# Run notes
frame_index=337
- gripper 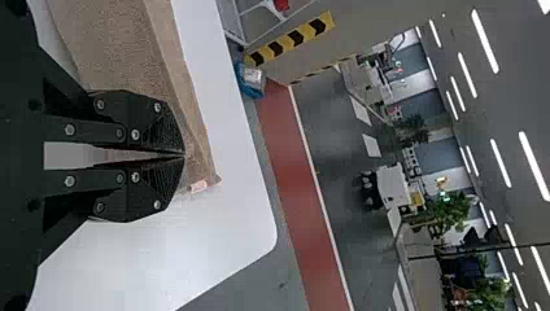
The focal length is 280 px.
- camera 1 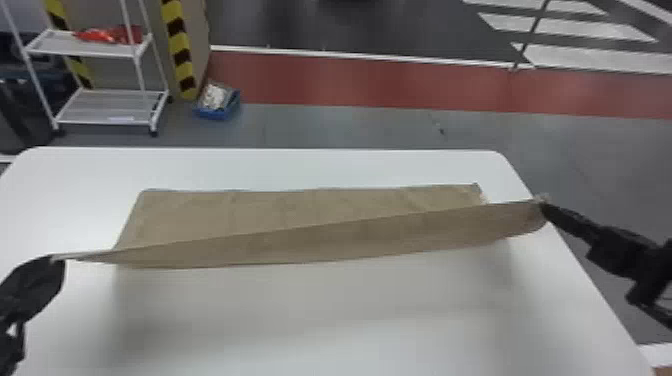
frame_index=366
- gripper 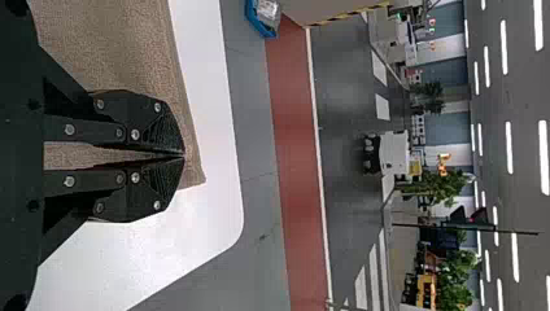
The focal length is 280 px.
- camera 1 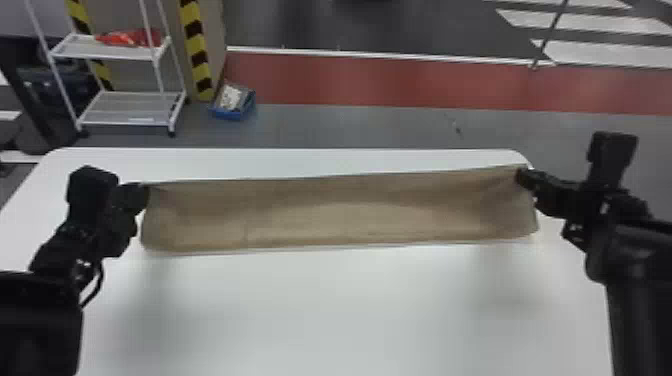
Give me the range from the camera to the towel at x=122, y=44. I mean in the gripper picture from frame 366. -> roughly 0.27 m
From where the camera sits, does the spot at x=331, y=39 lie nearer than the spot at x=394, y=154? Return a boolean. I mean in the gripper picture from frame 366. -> true
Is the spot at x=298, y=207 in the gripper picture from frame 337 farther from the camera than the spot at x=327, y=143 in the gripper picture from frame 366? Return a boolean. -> false
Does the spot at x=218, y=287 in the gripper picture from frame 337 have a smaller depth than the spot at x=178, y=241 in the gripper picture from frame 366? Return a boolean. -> false
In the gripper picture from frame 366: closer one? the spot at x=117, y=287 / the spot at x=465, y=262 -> the spot at x=117, y=287
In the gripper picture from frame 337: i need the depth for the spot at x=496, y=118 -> roughly 6.14 m
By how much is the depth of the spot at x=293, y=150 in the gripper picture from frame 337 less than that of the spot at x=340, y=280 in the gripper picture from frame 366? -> 0.56 m
